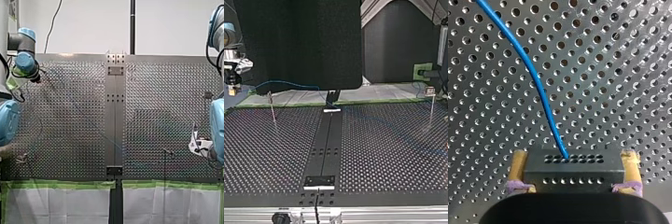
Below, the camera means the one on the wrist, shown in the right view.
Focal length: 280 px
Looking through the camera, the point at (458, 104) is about 34.8cm away.
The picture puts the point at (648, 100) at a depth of 33.6cm.
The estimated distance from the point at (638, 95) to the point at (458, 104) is 21.8cm.
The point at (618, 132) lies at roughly 36.0cm from the camera.
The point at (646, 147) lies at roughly 37.2cm from the camera.
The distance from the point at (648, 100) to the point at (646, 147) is 7.2cm.
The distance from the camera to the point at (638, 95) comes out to 33.4cm.
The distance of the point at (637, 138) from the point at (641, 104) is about 5.0cm.
